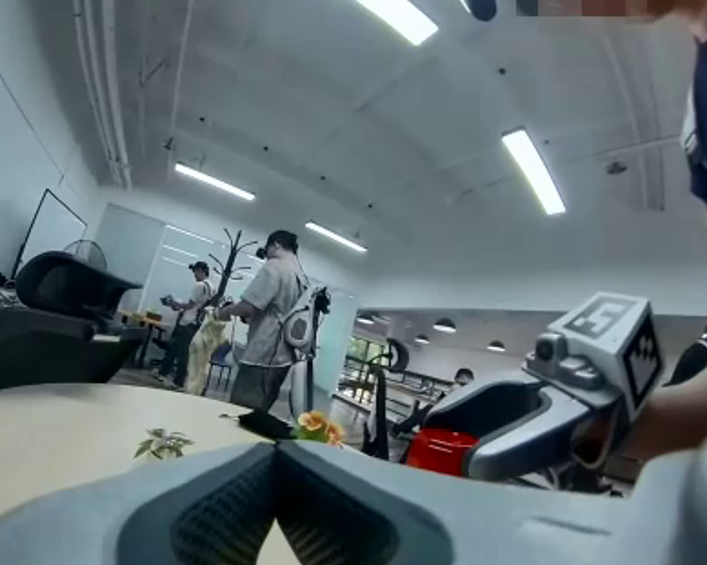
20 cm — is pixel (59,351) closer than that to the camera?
No.
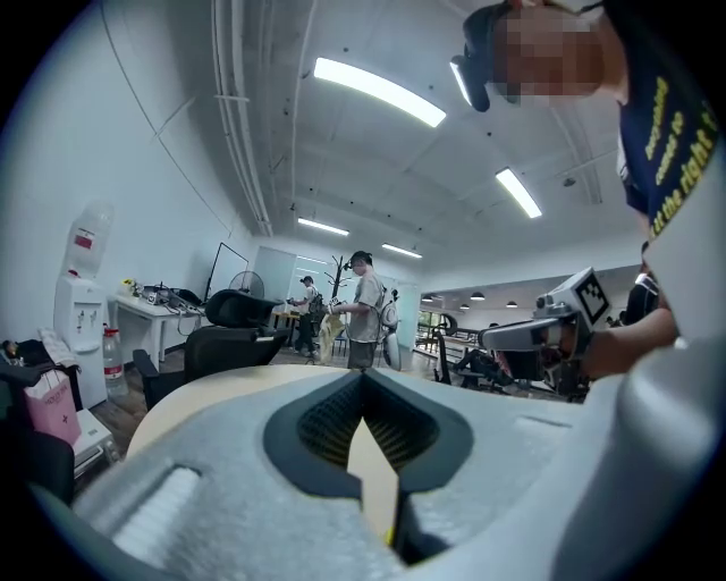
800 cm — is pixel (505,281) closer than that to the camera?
Yes.
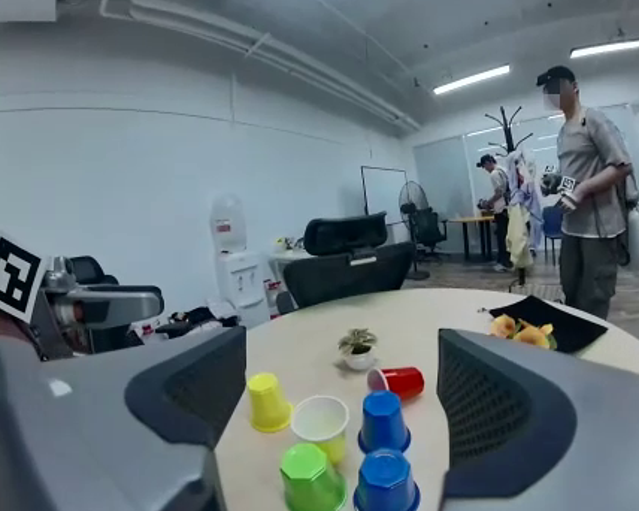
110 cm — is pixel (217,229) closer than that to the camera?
No.
